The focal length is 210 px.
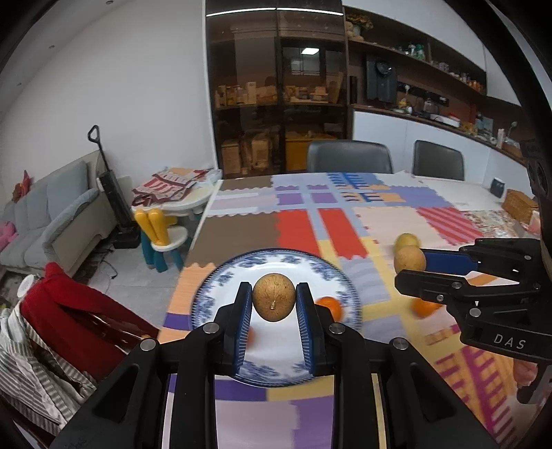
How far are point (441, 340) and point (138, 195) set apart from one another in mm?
1507

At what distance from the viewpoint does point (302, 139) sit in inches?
47.13

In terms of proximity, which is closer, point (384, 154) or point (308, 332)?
point (308, 332)

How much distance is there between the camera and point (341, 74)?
95.6 cm

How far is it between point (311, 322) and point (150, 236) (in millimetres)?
1294

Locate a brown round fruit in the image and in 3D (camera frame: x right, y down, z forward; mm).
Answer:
[274, 300], at (0, 35, 110)

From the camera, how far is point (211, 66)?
0.89 metres

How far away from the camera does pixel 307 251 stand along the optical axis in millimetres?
355

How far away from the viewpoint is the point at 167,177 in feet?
4.34

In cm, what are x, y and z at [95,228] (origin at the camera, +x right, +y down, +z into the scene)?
(-152.2, -5.9, 133.7)

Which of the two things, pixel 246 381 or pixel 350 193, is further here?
pixel 350 193

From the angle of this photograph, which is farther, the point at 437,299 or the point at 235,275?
the point at 235,275

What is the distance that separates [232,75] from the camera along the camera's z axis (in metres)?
1.01

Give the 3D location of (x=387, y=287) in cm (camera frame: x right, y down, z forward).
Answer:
(16.9, 7.7, 27.7)

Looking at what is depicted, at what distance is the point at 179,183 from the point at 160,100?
719 millimetres

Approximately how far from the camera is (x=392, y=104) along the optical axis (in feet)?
4.03

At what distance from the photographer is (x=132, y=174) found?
149.0cm

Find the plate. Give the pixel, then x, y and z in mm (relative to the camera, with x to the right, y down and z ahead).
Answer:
(220, 293), at (-73, 80, 277)

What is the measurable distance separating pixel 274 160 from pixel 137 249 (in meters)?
1.34
